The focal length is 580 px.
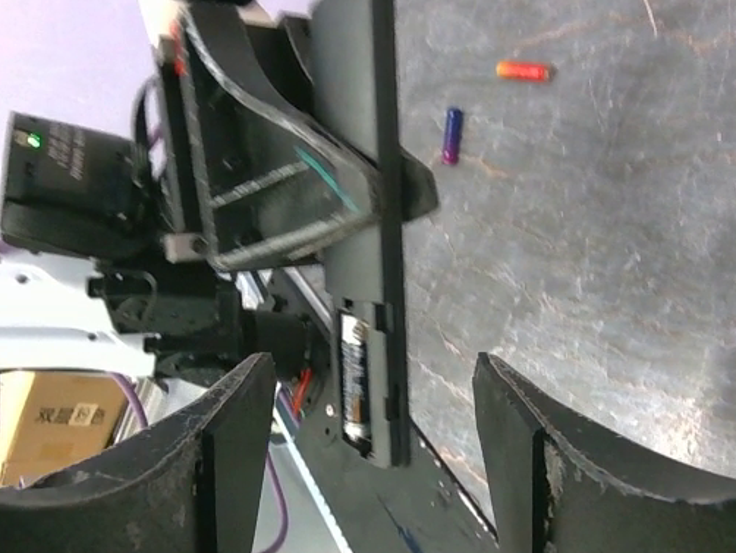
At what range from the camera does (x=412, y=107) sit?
479 mm

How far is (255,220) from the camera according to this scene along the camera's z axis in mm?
215

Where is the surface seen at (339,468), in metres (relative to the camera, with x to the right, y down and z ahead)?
(-0.023, 0.158, 0.465)

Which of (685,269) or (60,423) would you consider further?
(60,423)

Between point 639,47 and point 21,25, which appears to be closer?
point 639,47

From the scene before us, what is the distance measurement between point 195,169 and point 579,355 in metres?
0.228

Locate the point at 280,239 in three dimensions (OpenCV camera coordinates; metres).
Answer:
(-0.028, -0.012, 0.188)

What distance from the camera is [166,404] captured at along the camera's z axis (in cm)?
79.1

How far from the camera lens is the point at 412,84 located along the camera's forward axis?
0.484 meters

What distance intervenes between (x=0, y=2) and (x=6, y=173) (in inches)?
15.65

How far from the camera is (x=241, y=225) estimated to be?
214 mm

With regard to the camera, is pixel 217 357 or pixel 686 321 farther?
pixel 217 357

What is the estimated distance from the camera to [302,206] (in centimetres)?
18.6

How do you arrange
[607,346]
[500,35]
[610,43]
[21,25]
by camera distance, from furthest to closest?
[21,25] → [500,35] → [610,43] → [607,346]

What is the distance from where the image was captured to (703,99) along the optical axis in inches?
11.48

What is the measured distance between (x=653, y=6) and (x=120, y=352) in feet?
1.334

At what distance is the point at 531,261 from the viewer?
359 millimetres

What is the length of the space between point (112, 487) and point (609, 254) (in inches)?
11.90

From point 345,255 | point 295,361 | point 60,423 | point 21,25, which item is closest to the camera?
point 345,255

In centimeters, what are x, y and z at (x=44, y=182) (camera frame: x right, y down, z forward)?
(-14.7, -4.2, 26.3)

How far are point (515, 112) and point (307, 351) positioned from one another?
0.265 metres

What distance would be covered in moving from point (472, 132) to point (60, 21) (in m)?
0.433

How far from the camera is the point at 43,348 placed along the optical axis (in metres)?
0.390
